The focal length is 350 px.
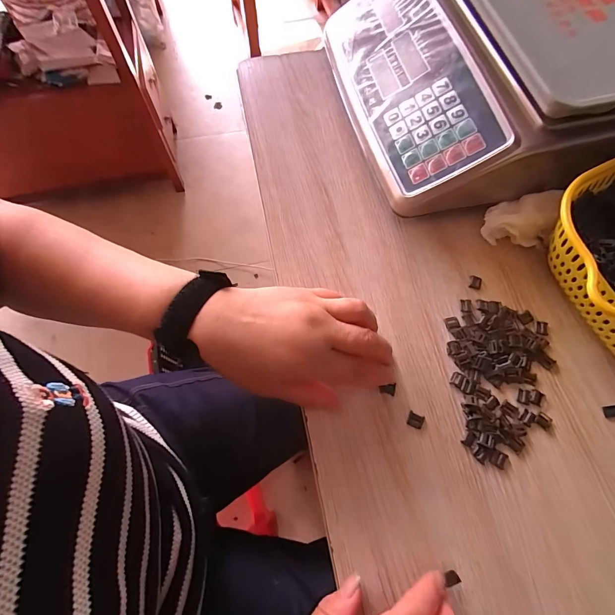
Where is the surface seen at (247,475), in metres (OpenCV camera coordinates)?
(-0.080, 0.226, 0.477)

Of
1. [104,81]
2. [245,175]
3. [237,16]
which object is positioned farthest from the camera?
[237,16]

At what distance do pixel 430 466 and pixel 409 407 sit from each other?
0.154 feet

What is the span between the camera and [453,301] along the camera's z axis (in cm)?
33.2

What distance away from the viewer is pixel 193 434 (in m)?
0.425

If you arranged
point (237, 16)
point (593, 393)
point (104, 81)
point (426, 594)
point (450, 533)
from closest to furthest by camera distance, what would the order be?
point (426, 594) → point (450, 533) → point (593, 393) → point (104, 81) → point (237, 16)

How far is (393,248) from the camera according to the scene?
353 mm

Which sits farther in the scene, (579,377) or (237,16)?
(237,16)

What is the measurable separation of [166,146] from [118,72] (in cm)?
24.9

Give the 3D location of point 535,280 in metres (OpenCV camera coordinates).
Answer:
(0.220, -0.026, 0.341)

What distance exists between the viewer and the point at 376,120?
372 millimetres

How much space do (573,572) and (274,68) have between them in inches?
23.53

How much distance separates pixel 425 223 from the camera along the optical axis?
35.8 cm

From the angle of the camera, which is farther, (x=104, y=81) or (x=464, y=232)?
(x=104, y=81)

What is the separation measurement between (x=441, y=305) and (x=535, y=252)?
0.114 meters

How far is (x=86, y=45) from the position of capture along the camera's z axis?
1.001m

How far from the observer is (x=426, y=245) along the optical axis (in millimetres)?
351

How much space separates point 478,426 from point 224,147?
1493 millimetres

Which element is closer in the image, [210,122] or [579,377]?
[579,377]

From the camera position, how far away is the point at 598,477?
27.9 centimetres

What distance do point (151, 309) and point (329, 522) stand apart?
0.207 m

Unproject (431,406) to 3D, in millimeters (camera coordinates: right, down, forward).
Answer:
(104, 83, 298)

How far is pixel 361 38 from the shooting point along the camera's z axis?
1.346ft
